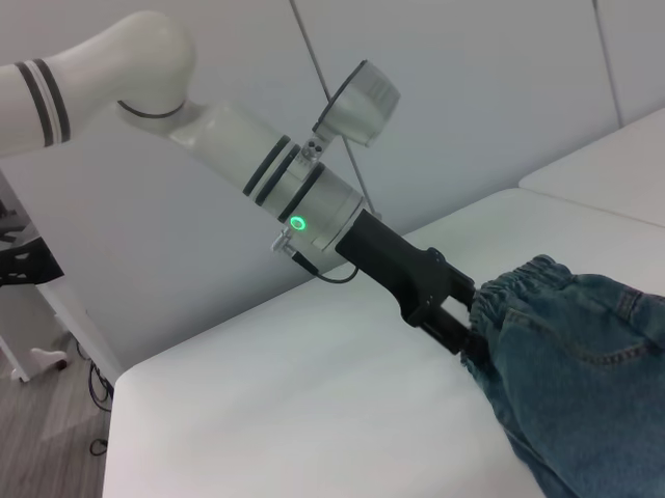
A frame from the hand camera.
What's the depth to pixel column 395, row 404?
(A) 51.1 cm
(B) 103.7 cm
=> (A)
Measure how far pixel column 535, row 159 and pixel column 484, row 238 are from each other.
(A) 37.4 cm
(B) 70.4 cm
(C) 19.9 cm
(D) 10.6 cm
=> (C)
What distance separates pixel column 19, row 327 from the camera?
(A) 269.8 cm
(B) 124.1 cm
=> (A)
At what distance from the camera does pixel column 271, row 292 appear?
(A) 84.0 cm
(B) 165.7 cm
=> (A)
What's the camera depth reading for pixel column 512, row 165?
(A) 406.1 cm
(B) 86.5 cm
(C) 187.4 cm
=> (B)
What's the camera's distance to pixel column 484, row 238?
(A) 39.4 cm
(B) 73.9 cm
=> (B)
